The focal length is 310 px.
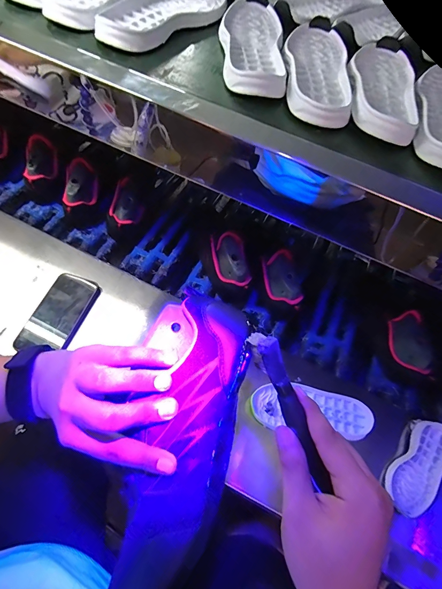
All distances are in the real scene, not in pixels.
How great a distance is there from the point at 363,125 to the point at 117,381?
398 millimetres

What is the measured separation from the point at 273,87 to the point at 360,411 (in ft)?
1.690

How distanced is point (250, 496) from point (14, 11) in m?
0.792

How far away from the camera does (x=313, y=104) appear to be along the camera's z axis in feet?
1.236

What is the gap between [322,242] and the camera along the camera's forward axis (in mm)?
810

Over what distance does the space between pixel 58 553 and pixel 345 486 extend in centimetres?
38.6

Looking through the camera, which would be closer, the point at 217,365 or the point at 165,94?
the point at 217,365

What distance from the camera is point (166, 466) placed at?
0.221 metres

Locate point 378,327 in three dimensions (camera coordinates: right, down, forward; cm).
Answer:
(33.8, 7.1, 67.6)

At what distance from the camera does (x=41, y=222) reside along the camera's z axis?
0.748m

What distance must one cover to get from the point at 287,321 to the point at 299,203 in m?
0.409

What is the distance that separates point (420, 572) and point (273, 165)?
2.594ft

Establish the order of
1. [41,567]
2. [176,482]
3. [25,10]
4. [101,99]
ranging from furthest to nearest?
[101,99] > [25,10] > [41,567] > [176,482]

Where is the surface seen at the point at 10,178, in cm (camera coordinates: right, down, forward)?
(-53.1, -29.4, 79.6)

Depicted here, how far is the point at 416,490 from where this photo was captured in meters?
0.492

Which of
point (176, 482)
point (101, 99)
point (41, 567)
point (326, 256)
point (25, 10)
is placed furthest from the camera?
point (101, 99)

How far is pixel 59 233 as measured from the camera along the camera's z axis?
29.42 inches

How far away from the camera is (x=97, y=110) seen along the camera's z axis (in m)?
0.937

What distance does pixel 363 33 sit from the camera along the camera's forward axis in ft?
1.865

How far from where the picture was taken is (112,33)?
403 millimetres

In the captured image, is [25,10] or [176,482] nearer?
[176,482]

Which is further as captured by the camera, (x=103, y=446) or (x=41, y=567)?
(x=41, y=567)

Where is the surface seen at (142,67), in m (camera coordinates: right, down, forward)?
(-0.104, -0.300, 0.416)
